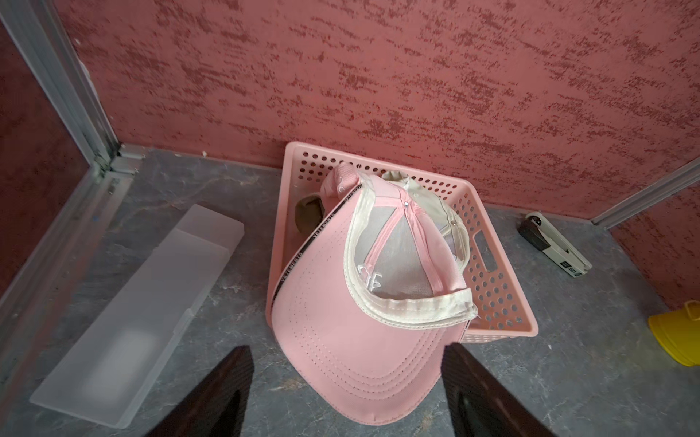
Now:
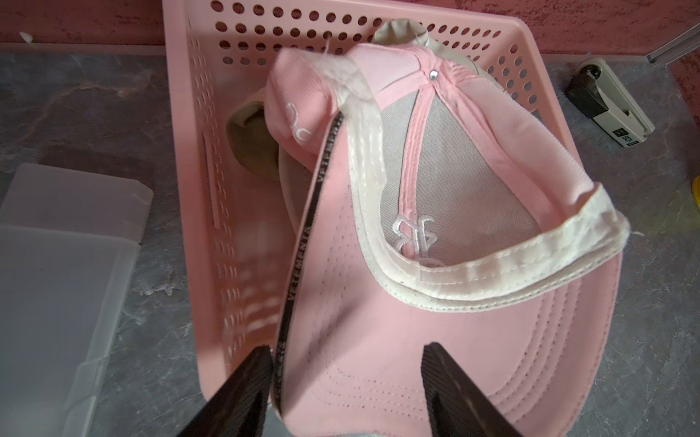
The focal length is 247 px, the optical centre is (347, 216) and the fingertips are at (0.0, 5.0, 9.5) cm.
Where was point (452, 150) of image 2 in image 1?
[404, 246]
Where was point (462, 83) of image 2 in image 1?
[418, 214]
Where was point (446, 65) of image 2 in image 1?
[413, 203]
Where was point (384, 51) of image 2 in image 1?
[384, 181]
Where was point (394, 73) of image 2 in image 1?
[386, 193]
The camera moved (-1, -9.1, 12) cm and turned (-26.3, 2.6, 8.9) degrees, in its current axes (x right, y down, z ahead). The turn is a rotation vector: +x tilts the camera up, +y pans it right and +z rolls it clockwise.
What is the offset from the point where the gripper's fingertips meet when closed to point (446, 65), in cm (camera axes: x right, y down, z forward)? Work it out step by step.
Match in image 1: (413, 203)
Lens distortion: small
Without the rotation = (413, 203) rotated by (26.3, -2.6, -8.9) degrees = (397, 67)
Disparity in x = 397 - 446 = -49 px
Pixels from centre = 397 - 347 = 50 px
Depth = (focal length * move right - pixels from centre * move ahead) / disparity = (247 * (-1) - 50 * 12) / (-49) = (-247 - 600) / (-49) = -847 / (-49) = 17.3 cm
Right of the camera ≈ 7.0 cm
Down from the camera ≈ -10.0 cm
From the fingertips = (right, down, depth) - fingertips = (7.0, -10.0, 17.3) - (0.0, 5.0, 9.5) = (7.0, -15.0, 7.8) cm
If I closed now, would that point be between the fingertips? no
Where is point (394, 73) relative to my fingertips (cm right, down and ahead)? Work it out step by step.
Match in image 1: (386, 193)
Lens distortion: small
Without the rotation = (386, 193) rotated by (26.3, -2.6, -8.9) degrees = (366, 59)
Disparity in x = 366 - 394 = -28 px
Pixels from centre = 366 - 347 = 19 px
Depth = (focal length * move right - pixels from centre * move ahead) / disparity = (247 * (-1) - 19 * 12) / (-28) = (-247 - 228) / (-28) = -475 / (-28) = 17.0 cm
Right of the camera ≈ 3.3 cm
Down from the camera ≈ -9.3 cm
From the fingertips = (right, down, depth) - fingertips = (3.3, -9.3, 17.0) - (0.0, 5.0, 9.5) = (3.3, -14.3, 7.5) cm
If I closed now, would that point be between the fingertips? no
